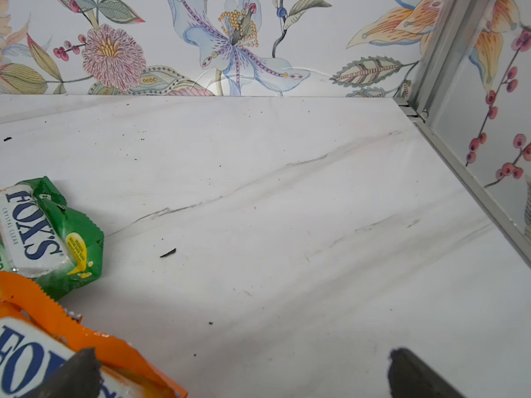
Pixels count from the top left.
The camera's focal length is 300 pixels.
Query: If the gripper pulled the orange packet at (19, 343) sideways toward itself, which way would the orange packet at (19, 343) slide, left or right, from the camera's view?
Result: Right
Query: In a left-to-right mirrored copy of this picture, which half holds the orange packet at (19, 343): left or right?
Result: Right
